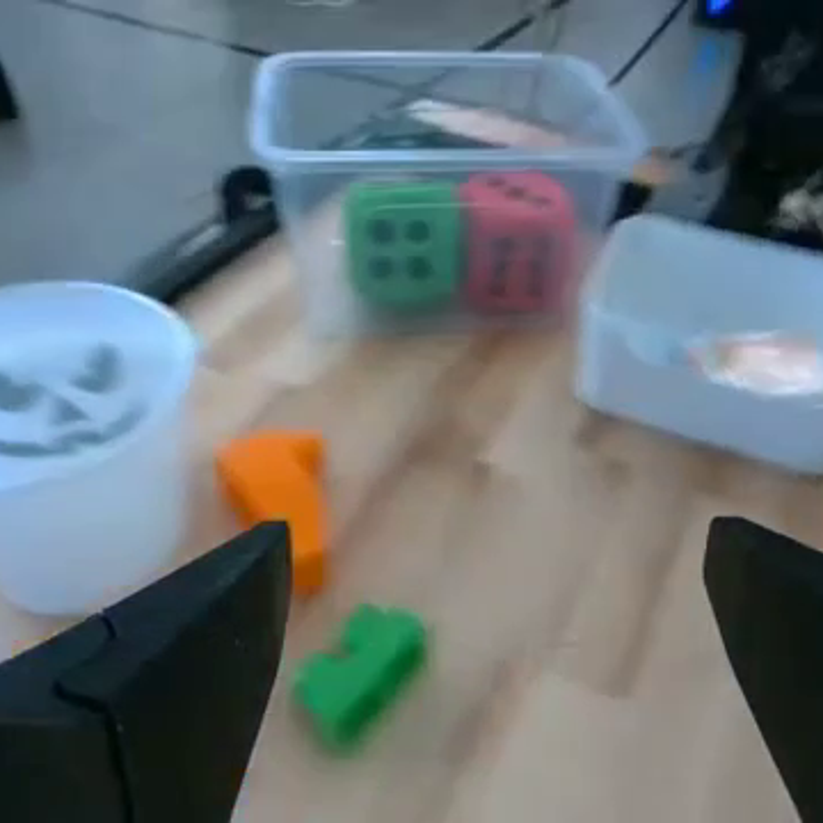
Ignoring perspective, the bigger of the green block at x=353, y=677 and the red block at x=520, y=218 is the red block.
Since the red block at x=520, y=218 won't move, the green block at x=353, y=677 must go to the right in the image to meet it.
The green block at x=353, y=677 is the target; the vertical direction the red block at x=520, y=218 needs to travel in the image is down.
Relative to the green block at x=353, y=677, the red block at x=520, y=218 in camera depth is farther.
